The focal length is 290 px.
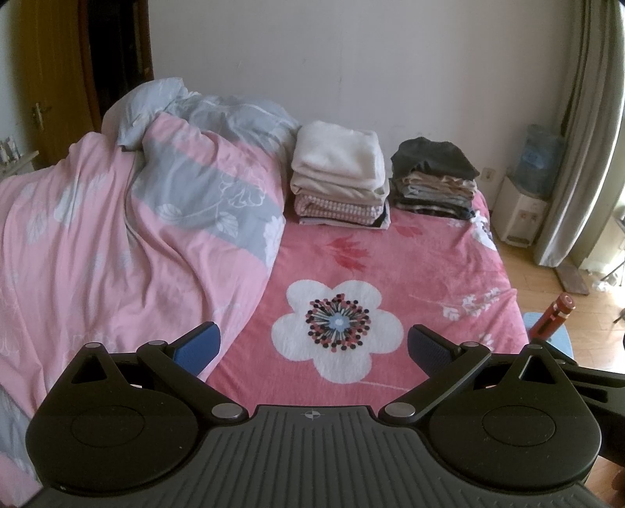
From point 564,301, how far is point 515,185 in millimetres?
1054

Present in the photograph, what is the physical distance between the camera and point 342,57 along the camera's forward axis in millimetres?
1281

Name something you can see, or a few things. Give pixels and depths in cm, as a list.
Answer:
- rumpled pink-and-grey duvet (128, 218): 47.5 cm
- big white flower (338, 330): 58.0 cm
- bed (351, 250): 74.8 cm
- wall (351, 58): 127.8 cm

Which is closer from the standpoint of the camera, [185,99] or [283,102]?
[185,99]

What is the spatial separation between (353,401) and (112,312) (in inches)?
17.25

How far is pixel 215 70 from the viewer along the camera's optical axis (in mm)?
1382

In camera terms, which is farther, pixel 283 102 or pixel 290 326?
pixel 283 102

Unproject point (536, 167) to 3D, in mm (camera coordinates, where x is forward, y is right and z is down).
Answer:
(1242, 1250, -526)

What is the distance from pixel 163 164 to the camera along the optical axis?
20.06 inches

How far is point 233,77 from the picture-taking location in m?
1.413

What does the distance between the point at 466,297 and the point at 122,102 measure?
952mm

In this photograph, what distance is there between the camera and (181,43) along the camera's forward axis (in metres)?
1.257

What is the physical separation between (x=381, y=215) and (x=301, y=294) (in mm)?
331

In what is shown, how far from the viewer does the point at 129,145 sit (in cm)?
52.6

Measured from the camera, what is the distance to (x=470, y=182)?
29.61 inches

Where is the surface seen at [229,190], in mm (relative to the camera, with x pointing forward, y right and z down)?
(573, -173, -146)

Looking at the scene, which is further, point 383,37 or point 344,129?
point 383,37

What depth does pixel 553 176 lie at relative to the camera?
122.1 cm
